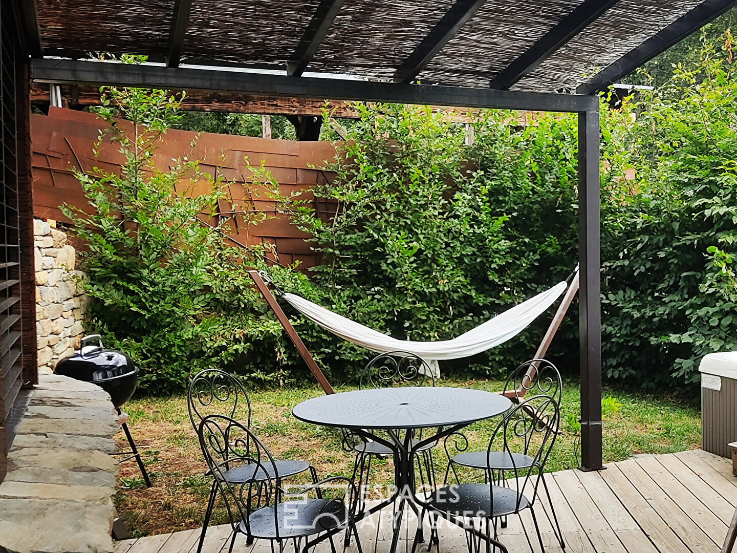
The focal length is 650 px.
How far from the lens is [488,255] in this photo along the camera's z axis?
5.52 m

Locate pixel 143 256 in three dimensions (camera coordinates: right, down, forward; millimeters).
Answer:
(-1626, -142, 4716)

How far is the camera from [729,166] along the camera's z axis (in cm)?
421

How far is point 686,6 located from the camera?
8.05 feet

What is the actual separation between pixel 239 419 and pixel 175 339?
0.88 metres

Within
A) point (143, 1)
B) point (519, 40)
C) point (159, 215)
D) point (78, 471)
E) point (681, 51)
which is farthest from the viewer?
point (681, 51)

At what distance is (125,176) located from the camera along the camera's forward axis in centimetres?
474

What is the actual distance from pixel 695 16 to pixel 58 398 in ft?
9.05

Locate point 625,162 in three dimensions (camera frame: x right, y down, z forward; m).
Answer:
(2.09, -0.93, 5.20)

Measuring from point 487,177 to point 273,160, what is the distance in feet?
6.12

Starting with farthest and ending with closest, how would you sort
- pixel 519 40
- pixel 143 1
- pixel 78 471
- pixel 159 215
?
1. pixel 159 215
2. pixel 519 40
3. pixel 143 1
4. pixel 78 471

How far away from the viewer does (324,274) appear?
5.37 m

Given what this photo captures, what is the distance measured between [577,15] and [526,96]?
49 centimetres

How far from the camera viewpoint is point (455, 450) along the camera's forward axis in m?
3.64

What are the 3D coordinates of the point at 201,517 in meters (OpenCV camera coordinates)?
(-0.70, 1.01, 2.72)

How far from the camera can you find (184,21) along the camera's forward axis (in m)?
2.15

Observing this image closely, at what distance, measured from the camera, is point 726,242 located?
4205 millimetres

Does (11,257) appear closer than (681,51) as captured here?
Yes

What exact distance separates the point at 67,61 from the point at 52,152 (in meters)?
2.36

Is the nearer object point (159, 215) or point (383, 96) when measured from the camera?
point (383, 96)

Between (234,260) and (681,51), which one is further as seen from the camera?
(681,51)

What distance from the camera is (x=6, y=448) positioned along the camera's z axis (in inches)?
54.4

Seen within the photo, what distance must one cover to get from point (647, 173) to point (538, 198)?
87cm
